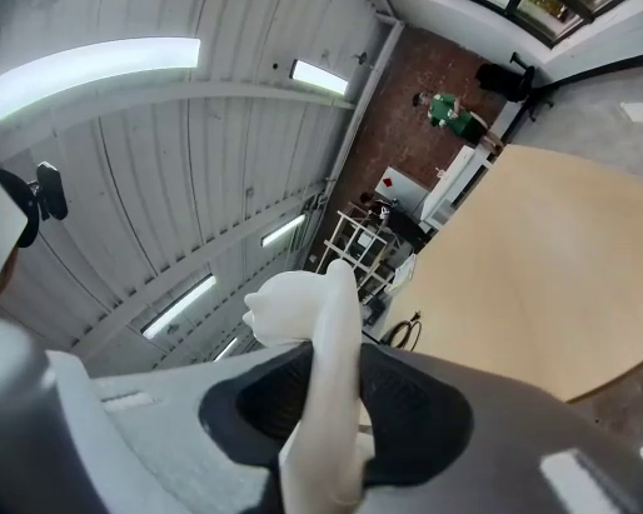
Which one is deeper in the image, the spot at (207, 211) or the spot at (219, 113)?
A: the spot at (219, 113) B: the spot at (207, 211)

B: the spot at (207, 211)

Say which is nearer to the lens: the spot at (252, 275) or the spot at (245, 174).
A: the spot at (252, 275) B: the spot at (245, 174)

B: the spot at (245, 174)

Let me know the depth of the spot at (493, 279).
A: 0.17 m B: 0.33 m C: 0.67 m D: 1.33 m

B: 0.33 m

whats closer to the camera the spot at (347, 219) or the spot at (177, 251)
A: the spot at (177, 251) B: the spot at (347, 219)

A: the spot at (177, 251)

dist the spot at (493, 279) to the spot at (219, 113)?
A: 2.05 m B: 3.70 m

A: 2.05 m

What's the length of the vector from the spot at (177, 251) to the spot at (347, 219)?
A: 2.99 m B: 5.98 m

A: 2.99 m

